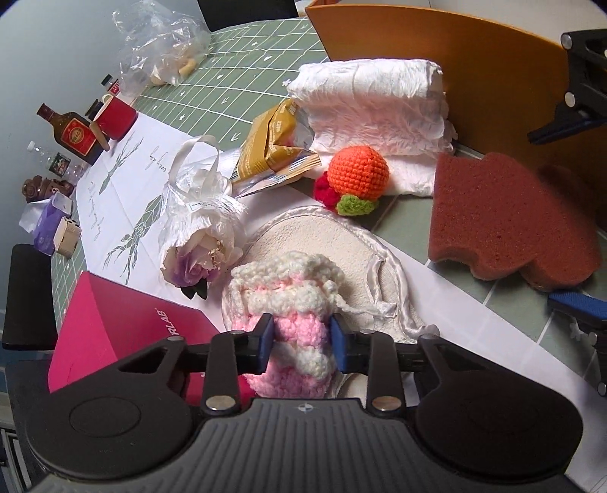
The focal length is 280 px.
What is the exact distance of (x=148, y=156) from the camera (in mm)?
411

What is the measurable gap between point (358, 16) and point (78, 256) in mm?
593

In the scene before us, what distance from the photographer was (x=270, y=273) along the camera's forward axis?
0.160 meters

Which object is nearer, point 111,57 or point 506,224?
point 506,224

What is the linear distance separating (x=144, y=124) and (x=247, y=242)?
1.588 ft

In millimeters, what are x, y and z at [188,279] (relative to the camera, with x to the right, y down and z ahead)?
(-89, 20, 204)

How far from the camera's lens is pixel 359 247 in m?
0.187

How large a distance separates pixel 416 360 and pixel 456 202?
3.65 inches

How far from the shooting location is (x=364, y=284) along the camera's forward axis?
0.174m

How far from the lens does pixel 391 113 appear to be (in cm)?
16.5

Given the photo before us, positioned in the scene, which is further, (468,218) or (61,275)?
(61,275)

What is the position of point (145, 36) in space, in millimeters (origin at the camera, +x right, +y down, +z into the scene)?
(-433, -587, 502)

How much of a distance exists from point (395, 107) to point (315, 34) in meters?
0.308

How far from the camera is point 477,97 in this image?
0.136 metres

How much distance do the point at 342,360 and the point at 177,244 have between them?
5.32 inches

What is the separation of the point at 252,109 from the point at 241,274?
247 millimetres

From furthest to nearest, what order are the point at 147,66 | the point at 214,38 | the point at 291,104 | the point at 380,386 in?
the point at 214,38 → the point at 147,66 → the point at 291,104 → the point at 380,386

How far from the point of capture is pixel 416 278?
0.173 m

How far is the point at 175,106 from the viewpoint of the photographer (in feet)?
1.476

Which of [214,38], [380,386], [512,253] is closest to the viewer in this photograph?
[380,386]

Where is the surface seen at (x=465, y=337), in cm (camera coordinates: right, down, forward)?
(9.7, 5.1, 14.7)

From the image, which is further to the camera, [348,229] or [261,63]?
[261,63]

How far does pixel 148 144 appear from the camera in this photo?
1.430ft
